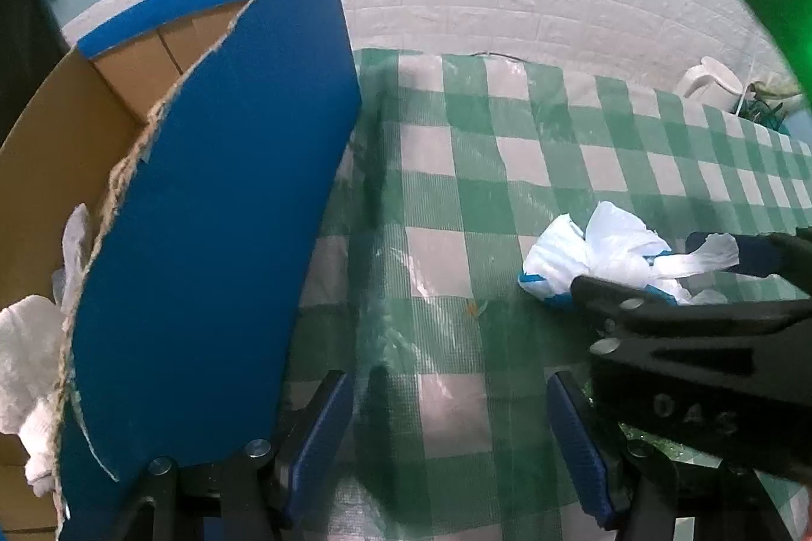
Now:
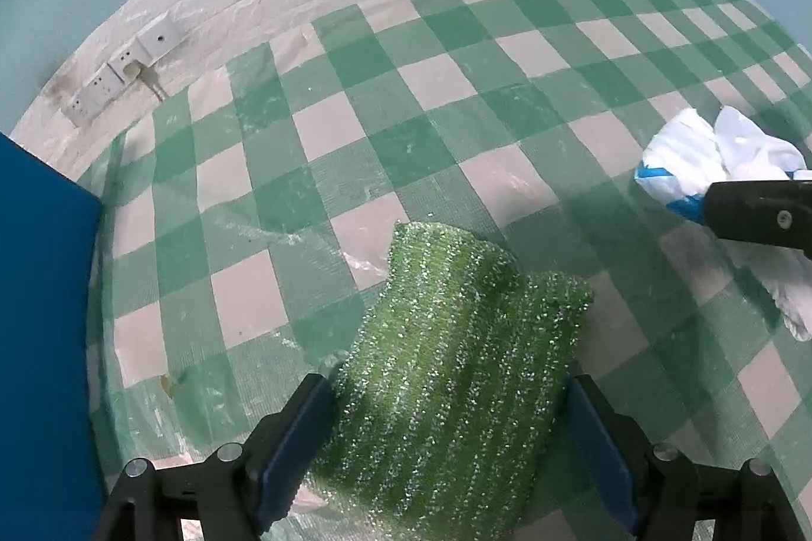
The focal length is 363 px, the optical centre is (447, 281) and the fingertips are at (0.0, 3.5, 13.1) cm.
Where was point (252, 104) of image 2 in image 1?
[545, 114]
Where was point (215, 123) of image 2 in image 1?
[512, 110]
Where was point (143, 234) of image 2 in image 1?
[440, 166]
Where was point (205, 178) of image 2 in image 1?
[506, 152]
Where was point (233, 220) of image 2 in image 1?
[537, 202]
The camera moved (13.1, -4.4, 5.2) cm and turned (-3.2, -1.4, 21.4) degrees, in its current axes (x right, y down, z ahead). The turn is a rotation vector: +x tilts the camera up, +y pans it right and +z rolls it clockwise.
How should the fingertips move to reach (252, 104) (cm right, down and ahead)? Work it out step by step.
Match in image 1: (545, 114)
Lens distortion: too large to triangulate
Depth ≈ 16.1 cm
Right of the camera ≈ -10.7 cm
Down from the camera ≈ -9.8 cm
Offset = (right, down, depth) - fingertips = (-10.7, -9.8, 16.1) - (0.0, 3.5, 13.1) = (-10.7, -13.3, 3.0) cm
Between the fingers? no
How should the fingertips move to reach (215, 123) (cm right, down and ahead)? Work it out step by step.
Match in image 1: (512, 110)
Lens distortion: too large to triangulate
Depth ≈ 15.8 cm
Right of the camera ≈ -12.9 cm
Down from the camera ≈ -8.8 cm
Offset = (right, down, depth) - fingertips = (-12.9, -8.8, 15.8) - (0.0, 3.5, 13.1) = (-12.9, -12.3, 2.7) cm
Between the fingers? no
